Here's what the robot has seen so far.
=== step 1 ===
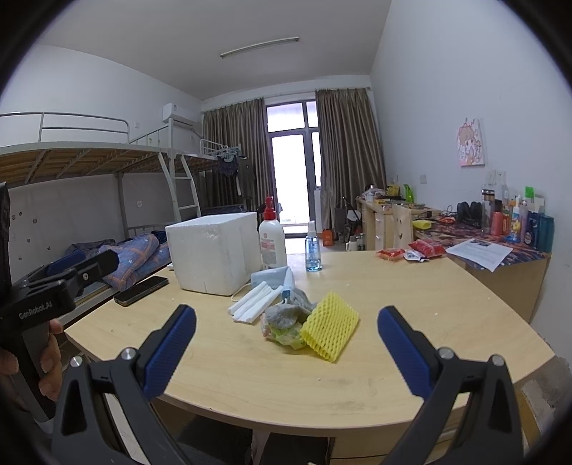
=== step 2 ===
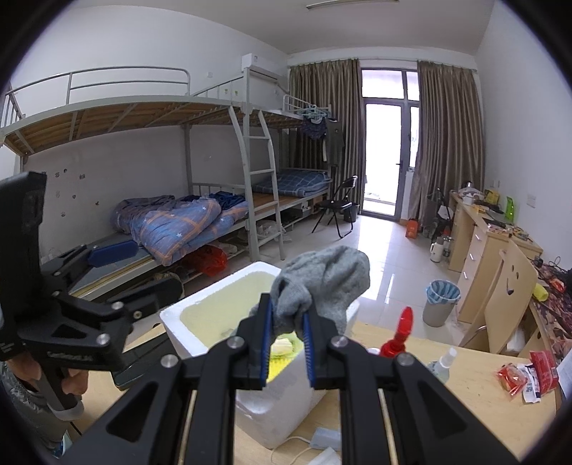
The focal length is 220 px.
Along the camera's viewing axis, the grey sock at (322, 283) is 12.7 cm out.
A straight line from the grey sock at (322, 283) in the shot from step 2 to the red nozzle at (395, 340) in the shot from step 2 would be 10.6 cm long.
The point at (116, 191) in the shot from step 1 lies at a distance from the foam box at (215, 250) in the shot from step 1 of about 263.1 cm.
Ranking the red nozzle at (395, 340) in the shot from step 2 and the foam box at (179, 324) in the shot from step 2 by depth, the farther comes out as the foam box.
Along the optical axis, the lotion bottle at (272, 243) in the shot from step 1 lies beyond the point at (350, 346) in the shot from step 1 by 21.7 cm.
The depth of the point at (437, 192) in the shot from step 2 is 249.5 cm.
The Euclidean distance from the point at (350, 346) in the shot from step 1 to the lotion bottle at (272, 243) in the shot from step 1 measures 28.7 cm.
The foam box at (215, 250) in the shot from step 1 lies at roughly 43.3 cm from the camera.
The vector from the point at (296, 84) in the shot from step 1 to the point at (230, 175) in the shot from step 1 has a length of 223.2 cm.
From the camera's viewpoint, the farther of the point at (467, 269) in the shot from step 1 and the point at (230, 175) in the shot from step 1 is the point at (230, 175) in the shot from step 1.
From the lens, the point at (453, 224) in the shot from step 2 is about 201.0 cm away.
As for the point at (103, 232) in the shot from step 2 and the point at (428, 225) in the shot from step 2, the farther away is the point at (428, 225) in the shot from step 2.
